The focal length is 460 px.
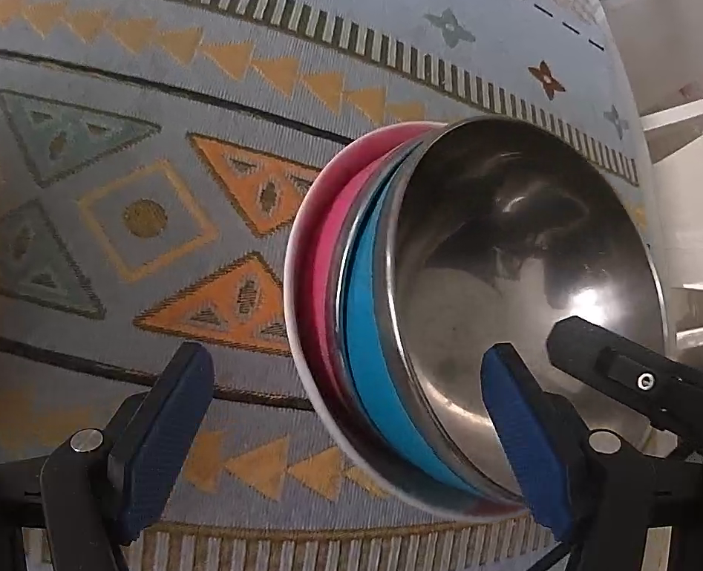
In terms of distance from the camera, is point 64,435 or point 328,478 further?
point 328,478

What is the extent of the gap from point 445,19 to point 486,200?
20.4 cm

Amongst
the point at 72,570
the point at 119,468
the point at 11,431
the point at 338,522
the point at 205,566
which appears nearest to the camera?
the point at 72,570

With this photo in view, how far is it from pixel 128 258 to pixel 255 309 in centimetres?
5.7

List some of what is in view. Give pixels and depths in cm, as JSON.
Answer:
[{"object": "blue patterned tablecloth", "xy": [200, 30], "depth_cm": 20.0}]

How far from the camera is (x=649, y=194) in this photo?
0.357 meters

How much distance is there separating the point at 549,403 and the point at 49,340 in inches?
6.70

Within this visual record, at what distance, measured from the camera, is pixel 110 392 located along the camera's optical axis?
6.17 inches

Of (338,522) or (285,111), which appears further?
(285,111)

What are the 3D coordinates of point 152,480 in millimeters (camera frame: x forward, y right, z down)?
(78, -38, 39)

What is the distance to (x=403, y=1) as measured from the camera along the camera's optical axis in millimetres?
268

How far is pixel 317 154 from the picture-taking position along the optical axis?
0.215 metres

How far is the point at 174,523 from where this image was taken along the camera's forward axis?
0.156m

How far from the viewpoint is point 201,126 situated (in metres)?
0.192

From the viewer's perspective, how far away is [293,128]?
8.36 inches

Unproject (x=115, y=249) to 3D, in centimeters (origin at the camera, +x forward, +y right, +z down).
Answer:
(16.7, -9.6, -1.2)

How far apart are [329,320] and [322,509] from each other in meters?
0.108

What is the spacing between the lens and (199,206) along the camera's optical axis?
0.186 m
